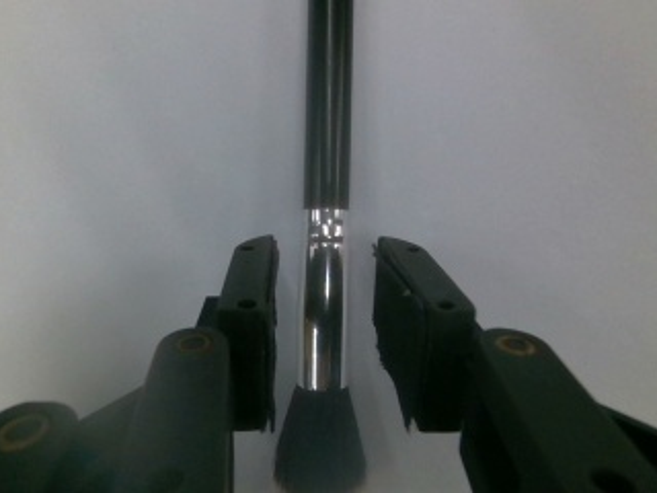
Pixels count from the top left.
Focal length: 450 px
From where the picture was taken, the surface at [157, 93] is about 0.12m away.
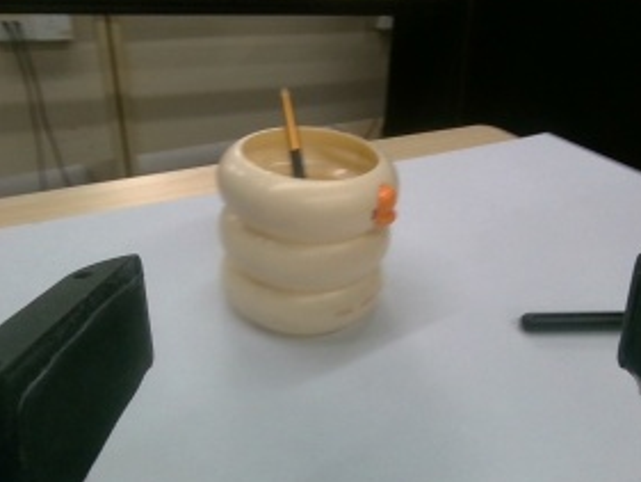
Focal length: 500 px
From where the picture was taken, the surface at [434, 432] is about 0.24m away.
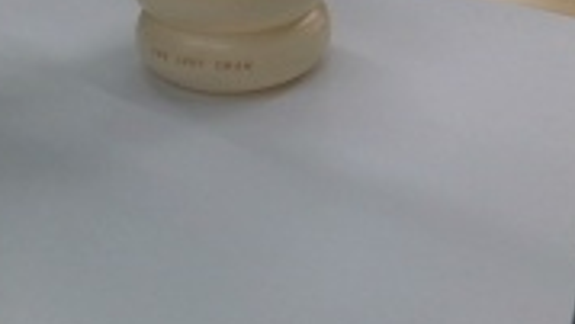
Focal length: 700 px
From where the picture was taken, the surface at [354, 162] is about 0.30m away.
